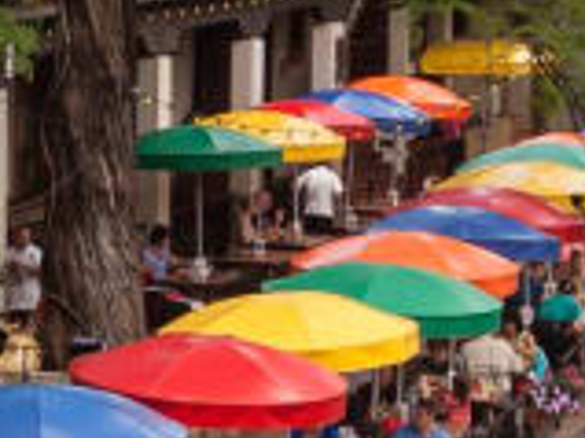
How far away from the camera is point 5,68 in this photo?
32.2 m

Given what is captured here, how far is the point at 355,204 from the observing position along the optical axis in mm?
51682

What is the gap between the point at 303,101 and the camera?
47801mm

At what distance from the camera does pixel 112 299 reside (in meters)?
36.6

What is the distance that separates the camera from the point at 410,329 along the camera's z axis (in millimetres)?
33819

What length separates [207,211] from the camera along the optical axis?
48013 mm

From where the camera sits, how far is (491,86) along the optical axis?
195ft

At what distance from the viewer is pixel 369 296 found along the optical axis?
35597 mm
